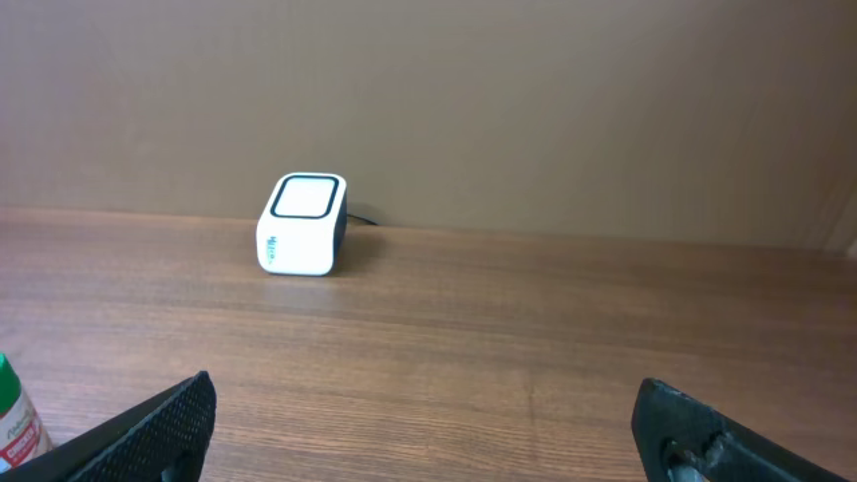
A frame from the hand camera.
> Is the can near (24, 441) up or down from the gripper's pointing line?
Down.
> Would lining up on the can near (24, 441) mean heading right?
No.
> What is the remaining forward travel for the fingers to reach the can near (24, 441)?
About 10.1 cm.
